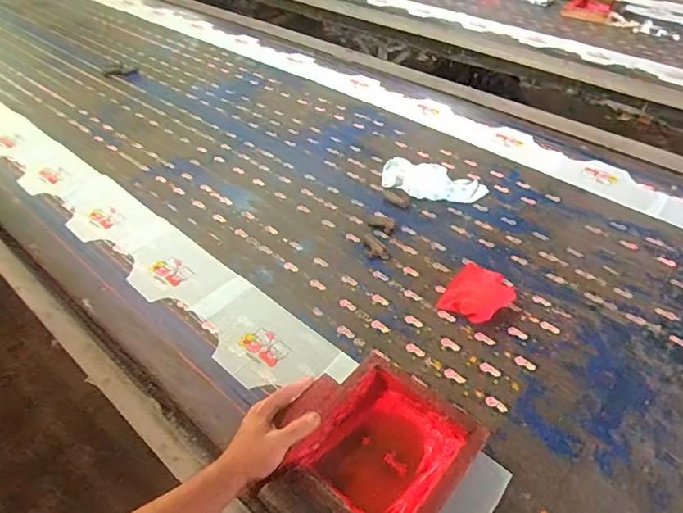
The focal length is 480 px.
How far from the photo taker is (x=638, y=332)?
2.805 ft

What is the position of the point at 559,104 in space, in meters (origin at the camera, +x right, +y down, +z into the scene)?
(0.896, -0.624, 1.950)

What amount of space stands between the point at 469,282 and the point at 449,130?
0.678 m

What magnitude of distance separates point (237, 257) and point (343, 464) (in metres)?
0.490

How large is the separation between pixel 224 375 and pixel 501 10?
2.322m

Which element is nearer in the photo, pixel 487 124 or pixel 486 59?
pixel 487 124

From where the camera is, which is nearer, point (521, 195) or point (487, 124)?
point (521, 195)

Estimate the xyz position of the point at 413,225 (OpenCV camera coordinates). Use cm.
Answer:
(16.3, -7.0, 107.8)

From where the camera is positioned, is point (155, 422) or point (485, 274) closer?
point (155, 422)

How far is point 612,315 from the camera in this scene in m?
0.885

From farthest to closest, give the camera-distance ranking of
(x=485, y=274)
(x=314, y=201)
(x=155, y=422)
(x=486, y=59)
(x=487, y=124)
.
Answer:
1. (x=486, y=59)
2. (x=487, y=124)
3. (x=314, y=201)
4. (x=485, y=274)
5. (x=155, y=422)

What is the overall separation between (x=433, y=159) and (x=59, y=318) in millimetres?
953

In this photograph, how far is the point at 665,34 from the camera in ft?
6.916

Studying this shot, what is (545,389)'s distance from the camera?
76.8 centimetres

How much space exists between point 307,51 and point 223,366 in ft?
4.888

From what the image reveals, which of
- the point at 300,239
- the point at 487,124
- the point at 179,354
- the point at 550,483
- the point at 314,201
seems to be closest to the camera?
the point at 550,483

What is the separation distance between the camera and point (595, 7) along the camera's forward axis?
233.4cm

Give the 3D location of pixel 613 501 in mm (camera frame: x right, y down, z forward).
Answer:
(371, 333, 647)

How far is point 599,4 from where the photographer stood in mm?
2367

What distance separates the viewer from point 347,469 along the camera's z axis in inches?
26.59

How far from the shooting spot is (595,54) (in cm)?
195.3

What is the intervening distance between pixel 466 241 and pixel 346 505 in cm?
61.1

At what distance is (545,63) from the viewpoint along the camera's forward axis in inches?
76.39
